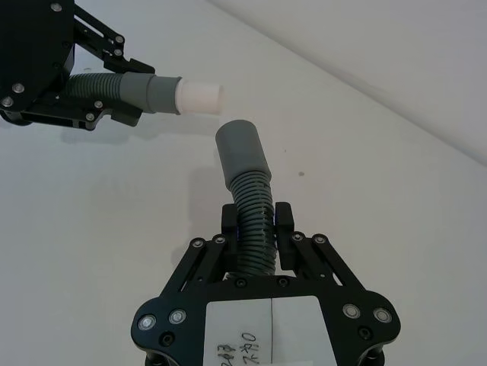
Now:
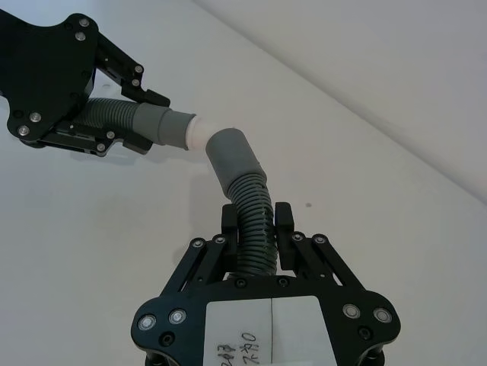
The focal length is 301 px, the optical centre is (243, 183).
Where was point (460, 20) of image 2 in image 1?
out of view
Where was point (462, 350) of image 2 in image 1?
[453, 298]
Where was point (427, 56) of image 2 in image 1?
[406, 14]
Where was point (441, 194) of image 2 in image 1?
[428, 154]
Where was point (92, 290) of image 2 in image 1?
[87, 270]
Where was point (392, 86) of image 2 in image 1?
[374, 50]
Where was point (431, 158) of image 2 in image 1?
[416, 120]
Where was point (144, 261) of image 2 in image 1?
[138, 239]
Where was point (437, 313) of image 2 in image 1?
[429, 266]
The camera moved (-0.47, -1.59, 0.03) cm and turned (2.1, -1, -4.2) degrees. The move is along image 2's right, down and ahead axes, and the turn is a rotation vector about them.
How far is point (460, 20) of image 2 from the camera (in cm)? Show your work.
Match in image 1: out of view, so can't triangulate
Estimated depth ≈ 23.8 cm
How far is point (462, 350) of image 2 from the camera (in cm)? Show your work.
Match in image 1: (453, 298)
Lens distortion: small
With the camera's turn undone = (453, 298) rotated by (-2.1, 1, 4.2) degrees = (455, 328)
Disparity in y = 328 - 350 = -22 px
Pixels from centre = 328 - 183 = 145 px
Depth = (focal length * move down - pixels from centre * move ahead) / disparity = (301 * (-1.59) - 145 * 0.03) / (-22) = (-478.59 - 4.35) / (-22) = -482.94 / (-22) = 22.0 cm
